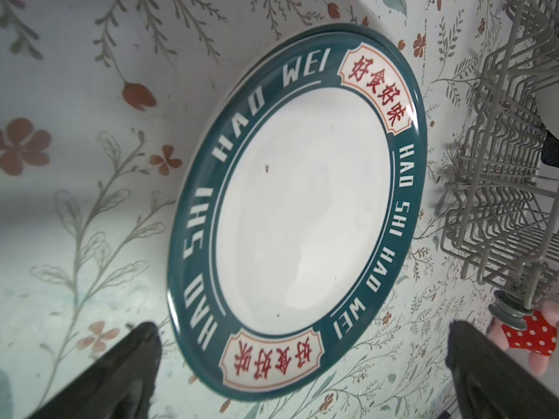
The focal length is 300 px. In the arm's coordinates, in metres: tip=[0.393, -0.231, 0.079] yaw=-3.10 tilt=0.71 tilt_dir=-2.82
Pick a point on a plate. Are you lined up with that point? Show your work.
Plate: pixel (298, 205)
Where the gripper would land, going straight down: (235, 257)
Offset right in the picture ≈ 0.038 m
Offset up in the picture ≈ 0.013 m
Picture right, in the arm's axes = (cos(yaw), sin(yaw)) = (cos(-3.10), sin(-3.10)) = (-0.999, -0.042)
Picture up, in the arm's axes = (-sin(yaw), cos(yaw)) = (0.042, -0.999)
Move = offset right × picture right + offset up × picture up = 0.038 × (-0.999, -0.042) + 0.013 × (0.042, -0.999) = (-0.037, -0.015) m
Goal = tip + move = (0.393, -0.231) + (-0.037, -0.015) = (0.356, -0.246) m
Distance to move = √((-0.037)² + (-0.015)²) = 0.040 m
Lined up (within 0.02 m)? 0.040 ≥ 0.02, so no
